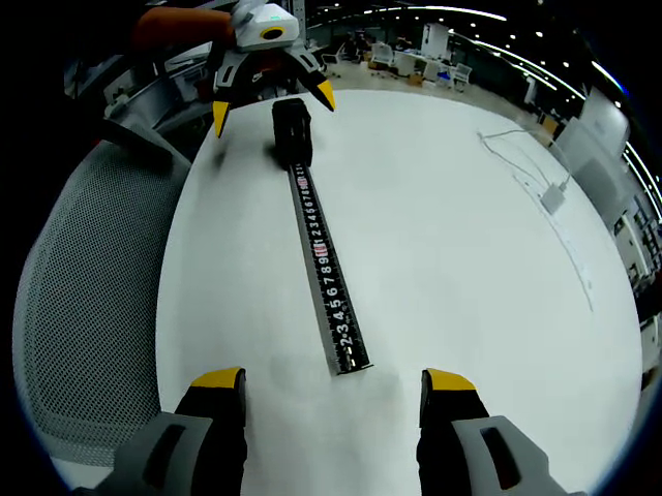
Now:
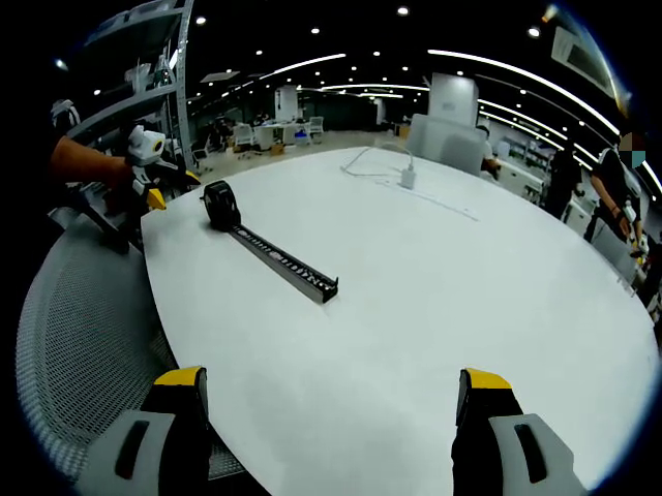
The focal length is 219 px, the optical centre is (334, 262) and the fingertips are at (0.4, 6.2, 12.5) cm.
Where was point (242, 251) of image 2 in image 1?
[288, 206]
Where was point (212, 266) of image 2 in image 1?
[248, 211]
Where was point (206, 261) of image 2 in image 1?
[245, 202]
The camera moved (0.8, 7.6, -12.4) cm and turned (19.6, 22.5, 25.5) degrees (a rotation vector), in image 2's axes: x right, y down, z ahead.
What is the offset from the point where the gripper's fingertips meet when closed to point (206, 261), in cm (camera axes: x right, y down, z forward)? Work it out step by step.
In image 1: (245, 202)
Lens distortion: noticeable, but triangulation still works here
With the camera's turn undone = (245, 202) rotated by (-19.6, -22.5, -25.5) degrees = (115, 351)
Shift in x = 115 - 206 = -91 px
Pixels from centre = 115 - 334 = -219 px
Depth = (focal length * move right - pixels from centre * move ahead) / shift = (219 * 0.8 - (-219) * (-12.4)) / (-91) = (175.2 - 2715.6) / (-91) = -2540.4 / (-91) = 27.9 cm
Right of the camera ~ -18.5 cm
Down from the camera ~ -0.1 cm
From the fingertips = (right, down, depth) - fingertips = (-18.5, -0.1, 27.9) - (0.4, 6.2, 12.5) = (-18.9, -6.3, 15.4) cm
Between the fingers? no
